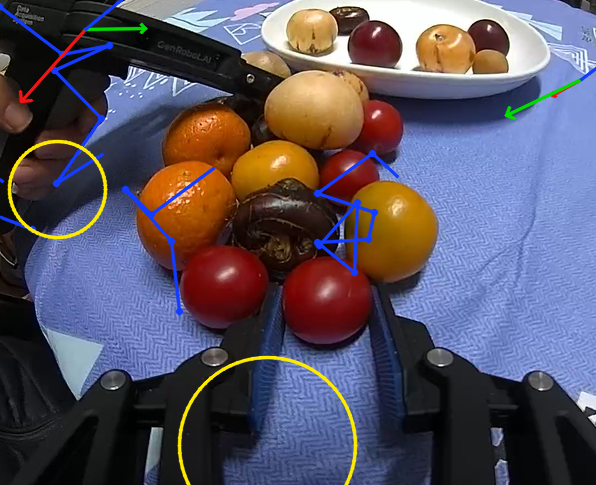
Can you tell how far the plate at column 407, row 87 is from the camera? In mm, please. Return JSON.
{"result_mm": 178}
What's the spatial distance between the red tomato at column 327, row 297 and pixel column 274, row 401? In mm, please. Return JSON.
{"result_mm": 42}
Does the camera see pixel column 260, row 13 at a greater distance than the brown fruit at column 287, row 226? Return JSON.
{"result": true}
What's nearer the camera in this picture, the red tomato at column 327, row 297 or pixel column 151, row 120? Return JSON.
{"result": "red tomato at column 327, row 297"}
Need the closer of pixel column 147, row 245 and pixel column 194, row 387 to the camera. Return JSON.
{"result": "pixel column 194, row 387"}
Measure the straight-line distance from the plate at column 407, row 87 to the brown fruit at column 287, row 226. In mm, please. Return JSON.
{"result_mm": 124}
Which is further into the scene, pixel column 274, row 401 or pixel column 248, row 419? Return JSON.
{"result": "pixel column 274, row 401"}
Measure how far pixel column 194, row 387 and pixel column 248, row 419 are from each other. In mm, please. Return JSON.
{"result_mm": 14}
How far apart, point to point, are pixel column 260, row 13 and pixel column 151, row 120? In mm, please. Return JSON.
{"result_mm": 269}
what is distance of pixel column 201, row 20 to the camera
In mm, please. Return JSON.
{"result_mm": 411}
